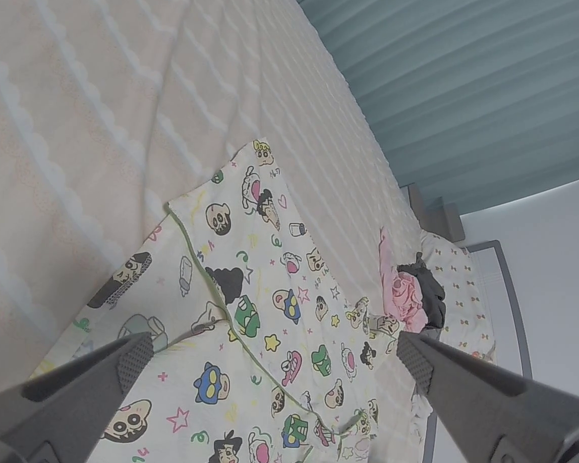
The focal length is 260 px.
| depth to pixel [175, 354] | 20.3cm |
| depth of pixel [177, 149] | 27.0cm |
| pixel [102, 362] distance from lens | 6.2cm |
